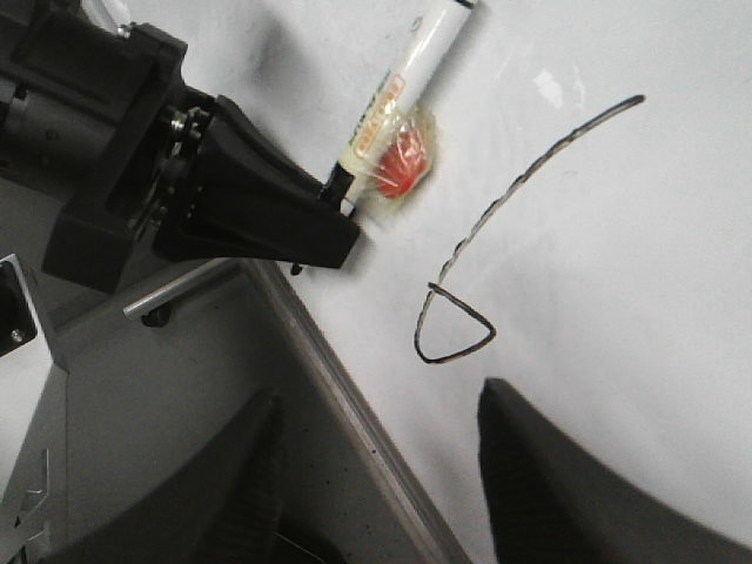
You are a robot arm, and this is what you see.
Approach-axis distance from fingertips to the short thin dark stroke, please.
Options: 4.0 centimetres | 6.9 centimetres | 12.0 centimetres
12.0 centimetres
